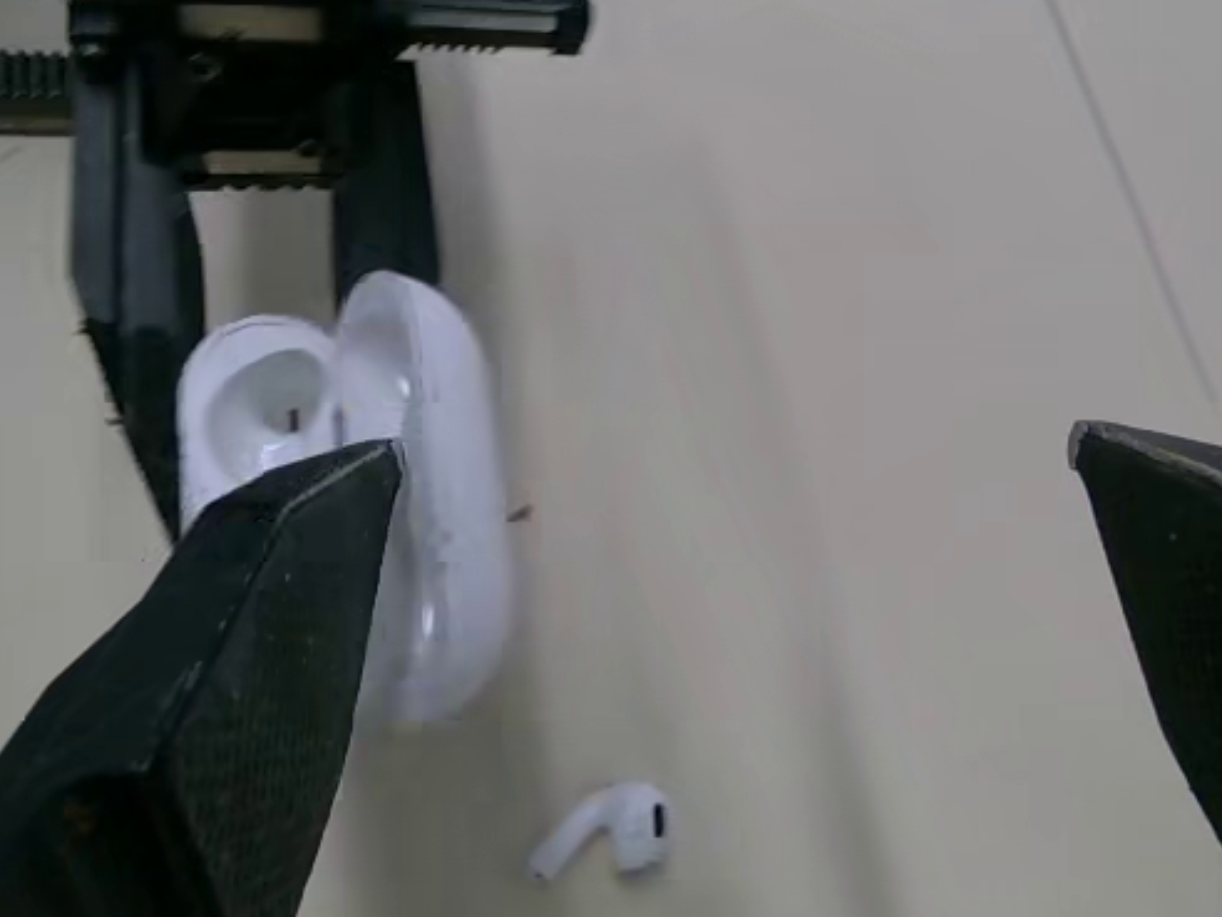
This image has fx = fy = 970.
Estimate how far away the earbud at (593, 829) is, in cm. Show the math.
Actual size ≈ 2.5 cm
Endpoints: (553, 831), (670, 827)
Size in the image = √((670 - 553)² + (831 - 827)²) = 117 px
Depth = focal length × actual size / size in the image = 970 × 2.5 / 117 = 20.7 cm
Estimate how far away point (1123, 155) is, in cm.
36.5
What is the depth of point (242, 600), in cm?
6.6
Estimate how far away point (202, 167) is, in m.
0.149
